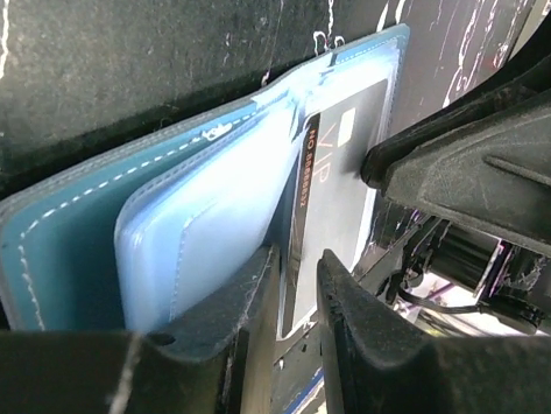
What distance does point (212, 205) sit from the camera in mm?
98

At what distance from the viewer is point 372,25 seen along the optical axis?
0.490 ft

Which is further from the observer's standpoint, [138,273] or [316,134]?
[316,134]

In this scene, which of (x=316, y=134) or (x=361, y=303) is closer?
(x=361, y=303)

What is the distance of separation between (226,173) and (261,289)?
0.029m

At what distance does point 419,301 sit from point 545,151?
0.260m

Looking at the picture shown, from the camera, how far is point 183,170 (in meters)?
0.089

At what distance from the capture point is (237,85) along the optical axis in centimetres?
10.5

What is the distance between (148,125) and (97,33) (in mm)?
20

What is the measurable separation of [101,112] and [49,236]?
2.2 cm

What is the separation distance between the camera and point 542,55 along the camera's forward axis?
0.168 m

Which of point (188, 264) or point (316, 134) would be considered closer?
point (188, 264)

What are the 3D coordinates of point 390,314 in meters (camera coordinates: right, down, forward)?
(0.023, 0.022, 0.092)

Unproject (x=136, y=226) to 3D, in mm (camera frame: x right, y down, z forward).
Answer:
(-23, 3, 77)

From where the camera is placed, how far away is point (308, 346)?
0.261 meters

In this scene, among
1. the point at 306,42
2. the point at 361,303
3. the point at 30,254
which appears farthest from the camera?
the point at 306,42

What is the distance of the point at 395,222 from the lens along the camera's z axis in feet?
1.008

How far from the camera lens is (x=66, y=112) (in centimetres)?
7.2

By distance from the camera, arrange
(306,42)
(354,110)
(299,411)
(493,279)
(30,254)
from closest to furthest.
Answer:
(30,254)
(306,42)
(354,110)
(299,411)
(493,279)

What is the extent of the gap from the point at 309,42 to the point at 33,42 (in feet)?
0.246

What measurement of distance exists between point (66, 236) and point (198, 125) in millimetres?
32

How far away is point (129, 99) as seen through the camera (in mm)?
81

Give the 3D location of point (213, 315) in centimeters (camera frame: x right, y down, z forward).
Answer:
(-1.2, 2.1, 9.1)
